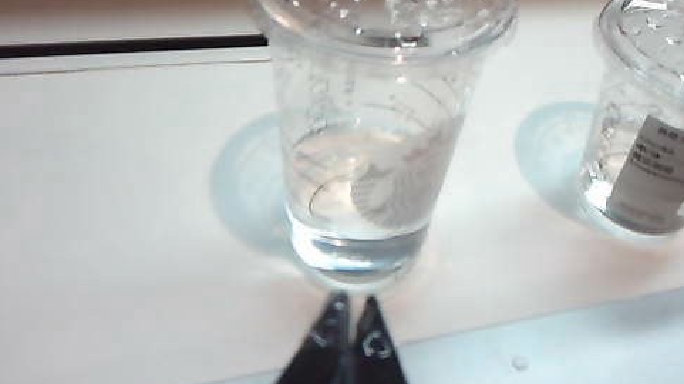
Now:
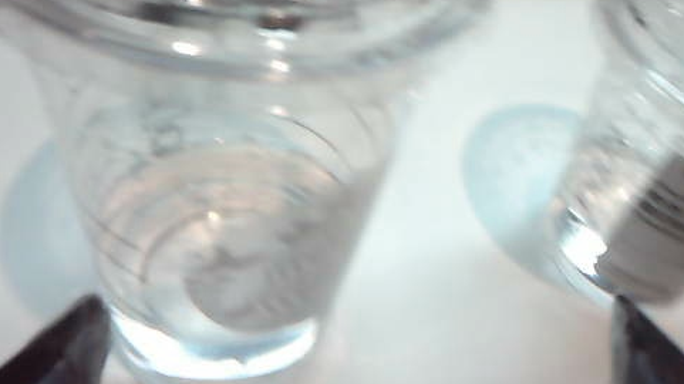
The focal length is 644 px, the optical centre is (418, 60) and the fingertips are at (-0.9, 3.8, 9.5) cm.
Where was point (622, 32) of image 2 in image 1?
[613, 42]
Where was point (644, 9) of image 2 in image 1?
[629, 25]
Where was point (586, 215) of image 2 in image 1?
[601, 172]
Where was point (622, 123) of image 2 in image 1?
[617, 102]
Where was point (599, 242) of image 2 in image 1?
[610, 187]
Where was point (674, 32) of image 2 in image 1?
[649, 38]
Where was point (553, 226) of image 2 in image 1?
[581, 185]
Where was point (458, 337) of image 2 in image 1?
[512, 254]
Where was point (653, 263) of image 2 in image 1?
[648, 198]
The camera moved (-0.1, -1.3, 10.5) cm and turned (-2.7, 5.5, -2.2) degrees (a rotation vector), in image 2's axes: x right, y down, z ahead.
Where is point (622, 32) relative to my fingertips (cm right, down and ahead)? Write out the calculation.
In image 1: (613, 42)
Lens distortion: small
Without the rotation = (613, 42) rotated by (2.7, -5.5, 2.2) degrees = (549, 19)
Shift in x = 549 - 622 = -73 px
Pixels from centre = 549 - 418 = 131 px
Depth = (focal length * move right - pixels from centre * move ahead) / shift = (644 * (-0.1) - 131 * 10.5) / (-73) = (-64.4 - 1375.5) / (-73) = -1439.9 / (-73) = 19.7 cm
Right of the camera = (x - centre x) * depth / focal length = (622 - 418) * 19.7 / 644 = 6.2 cm
Down from the camera = (y - centre y) * depth / focal length = (32 - 60) * 19.7 / 644 = -0.9 cm
Offset = (right, down, depth) - fingertips = (6.2, -0.9, 19.7) - (-0.9, 3.8, 9.5) = (7.1, -4.7, 10.2) cm
If I closed now, would that point be between the fingertips? no
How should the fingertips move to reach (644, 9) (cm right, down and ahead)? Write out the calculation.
In image 1: (629, 25)
Lens distortion: small
Without the rotation = (629, 25) rotated by (2.7, -5.5, 2.2) degrees = (565, 3)
Shift in x = 565 - 644 = -79 px
Pixels from centre = 565 - 418 = 147 px
Depth = (focal length * move right - pixels from centre * move ahead) / shift = (644 * (-0.1) - 147 * 10.5) / (-79) = (-64.4 - 1543.5) / (-79) = -1607.9 / (-79) = 20.4 cm
Right of the camera = (x - centre x) * depth / focal length = (644 - 418) * 20.4 / 644 = 7.2 cm
Down from the camera = (y - centre y) * depth / focal length = (9 - 60) * 20.4 / 644 = -1.6 cm
Offset = (right, down, depth) - fingertips = (7.2, -1.6, 20.4) - (-0.9, 3.8, 9.5) = (8.1, -5.4, 10.9) cm
If I closed now, would that point be between the fingertips? no
